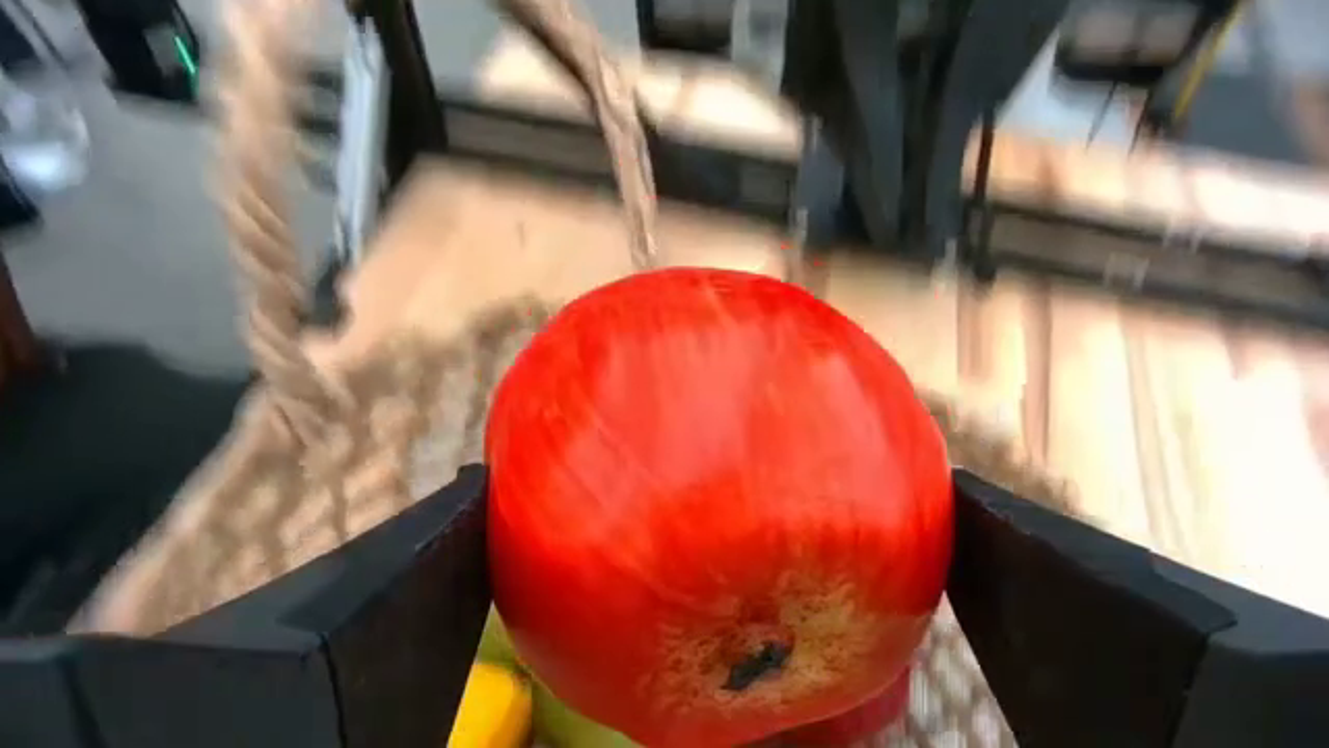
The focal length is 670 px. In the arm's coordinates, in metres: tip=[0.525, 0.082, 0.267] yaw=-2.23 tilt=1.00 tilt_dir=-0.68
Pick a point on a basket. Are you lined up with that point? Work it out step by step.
Basket: at (603, 104)
Where the gripper would land if it went straight down: (727, 493)
Gap right in the picture: about -0.028 m
Gap up in the picture: about 0.125 m
Picture right, in the arm's axes = (cos(yaw), sin(yaw)) = (cos(-2.23), sin(-2.23)) = (-0.612, -0.790)
Picture up, in the arm's axes = (-sin(yaw), cos(yaw)) = (0.790, -0.612)
Move = gap right * picture right + gap up * picture up = -0.028 * (-0.612, -0.790) + 0.125 * (0.790, -0.612) = (0.116, -0.054) m
New position = tip + move = (0.525, 0.082) + (0.116, -0.054) = (0.641, 0.028) m
Length of the move = sqrt(0.116^2 + (-0.054)^2) = 0.128 m
Lined up (within 0.02 m)? 0.128 >= 0.02, so no
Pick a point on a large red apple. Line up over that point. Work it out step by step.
Large red apple: at (715, 499)
Where the gripper would land if it went straight down: (727, 493)
Gap right in the picture: about -0.005 m
Gap up in the picture: about -0.014 m
Picture right, in the arm's axes = (cos(yaw), sin(yaw)) = (cos(-2.23), sin(-2.23)) = (-0.612, -0.790)
Picture up, in the arm's axes = (-sin(yaw), cos(yaw)) = (0.790, -0.612)
Move = gap right * picture right + gap up * picture up = -0.005 * (-0.612, -0.790) + (-0.014) * (0.790, -0.612) = (-0.008, 0.013) m
New position = tip + move = (0.525, 0.082) + (-0.008, 0.013) = (0.517, 0.095) m
Length of the move = sqrt((-0.008)^2 + 0.013^2) = 0.015 m
Already lined up (within 0.02 m)? 0.015 < 0.02, so yes
